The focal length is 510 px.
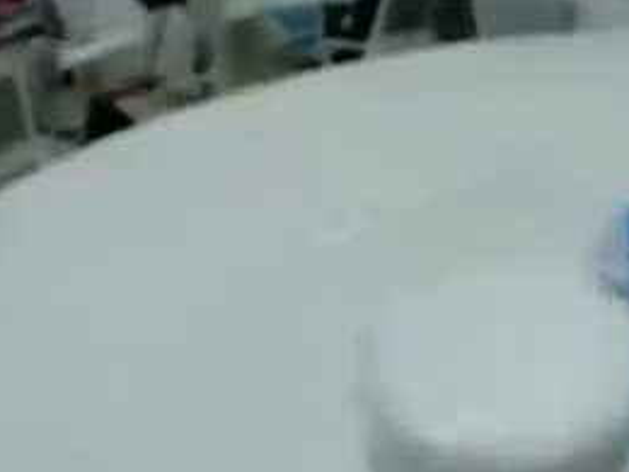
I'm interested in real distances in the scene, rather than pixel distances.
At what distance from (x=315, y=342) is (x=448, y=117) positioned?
0.46 metres

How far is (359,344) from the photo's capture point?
312mm

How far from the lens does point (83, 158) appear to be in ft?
2.56

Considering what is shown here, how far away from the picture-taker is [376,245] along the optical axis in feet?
1.35

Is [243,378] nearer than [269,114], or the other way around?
[243,378]

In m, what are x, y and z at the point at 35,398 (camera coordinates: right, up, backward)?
(-0.210, -0.101, -0.319)

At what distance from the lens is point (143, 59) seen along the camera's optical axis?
2.14 metres

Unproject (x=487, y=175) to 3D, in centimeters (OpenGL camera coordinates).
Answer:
(17.3, 6.5, -50.4)

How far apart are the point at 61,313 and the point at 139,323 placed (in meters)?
0.09

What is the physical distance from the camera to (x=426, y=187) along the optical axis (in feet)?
1.61

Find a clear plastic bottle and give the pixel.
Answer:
(487, 470)

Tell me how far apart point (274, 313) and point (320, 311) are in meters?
0.03

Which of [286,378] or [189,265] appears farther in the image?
[189,265]

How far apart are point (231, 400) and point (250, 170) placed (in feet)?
1.14

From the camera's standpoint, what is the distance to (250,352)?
322 mm

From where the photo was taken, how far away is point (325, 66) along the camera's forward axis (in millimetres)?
2649

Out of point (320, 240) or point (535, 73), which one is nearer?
point (320, 240)

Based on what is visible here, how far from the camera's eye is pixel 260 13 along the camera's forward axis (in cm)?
284.8
